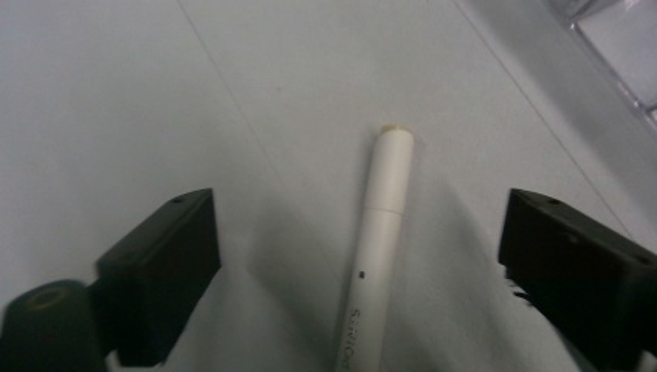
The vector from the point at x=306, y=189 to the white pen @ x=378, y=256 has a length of 3.4 cm.
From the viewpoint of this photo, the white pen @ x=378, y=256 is 10.2 cm away.
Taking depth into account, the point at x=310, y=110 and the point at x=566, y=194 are 9.4 cm apart.
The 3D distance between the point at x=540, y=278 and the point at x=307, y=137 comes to 8.1 cm.
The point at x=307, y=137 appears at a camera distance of 12.1 cm.
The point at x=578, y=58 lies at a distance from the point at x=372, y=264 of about 11.0 cm.
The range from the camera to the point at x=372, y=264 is 10.2 cm.
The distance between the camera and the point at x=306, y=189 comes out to 11.8 cm.
